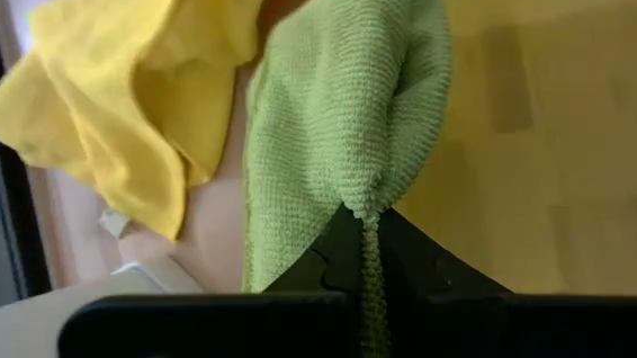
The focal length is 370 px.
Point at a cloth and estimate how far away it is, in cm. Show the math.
Location: (106, 108)
Endpoints: (56, 1), (231, 95)
Size in pixels = sqrt((231 - 56)^2 + (95 - 1)^2) = 199 px
Real size: about 13.4 cm
Depth = focal length * real size / size in pixels = 370 * 13.4 / 199 = 24.9 cm
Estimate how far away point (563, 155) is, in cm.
18.1
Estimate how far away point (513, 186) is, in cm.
19.0
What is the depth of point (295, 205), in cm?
10.9
